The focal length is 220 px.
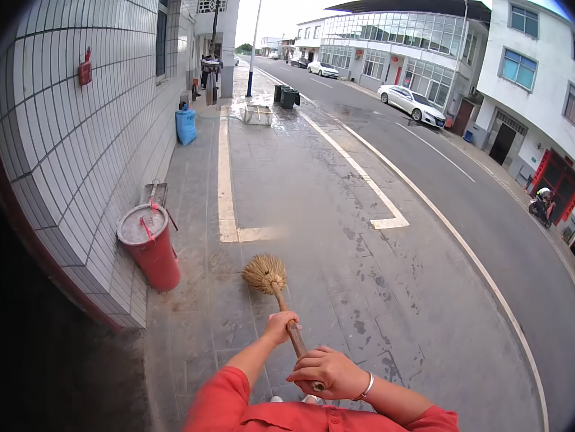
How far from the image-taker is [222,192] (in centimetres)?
246.4

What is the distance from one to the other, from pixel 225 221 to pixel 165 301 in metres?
0.98

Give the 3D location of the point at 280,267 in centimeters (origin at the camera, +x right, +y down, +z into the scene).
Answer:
(-5.2, 36.1, 153.2)

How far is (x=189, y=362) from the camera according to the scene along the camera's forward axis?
1127 millimetres

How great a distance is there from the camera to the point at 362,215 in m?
2.54

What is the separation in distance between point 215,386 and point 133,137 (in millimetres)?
1803

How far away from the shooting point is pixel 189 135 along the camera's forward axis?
3252 mm

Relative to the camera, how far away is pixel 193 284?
1551 mm

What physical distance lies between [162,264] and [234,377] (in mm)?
1142

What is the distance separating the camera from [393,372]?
1210mm

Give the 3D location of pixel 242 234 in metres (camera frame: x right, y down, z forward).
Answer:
(-0.418, 0.173, 2.034)

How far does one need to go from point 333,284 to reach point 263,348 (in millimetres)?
1396

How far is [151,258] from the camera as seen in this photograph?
116.2cm

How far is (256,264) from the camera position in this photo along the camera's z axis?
1.53 m

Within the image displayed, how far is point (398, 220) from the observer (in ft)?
8.69

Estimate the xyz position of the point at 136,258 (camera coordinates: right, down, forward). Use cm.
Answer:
(-94.3, 25.5, 113.4)
